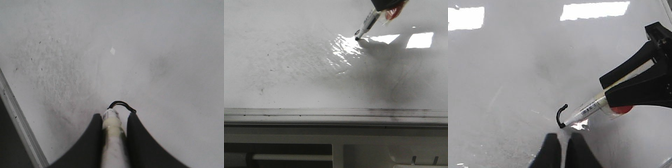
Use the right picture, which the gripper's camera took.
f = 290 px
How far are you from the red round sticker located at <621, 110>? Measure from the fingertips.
8.3 inches
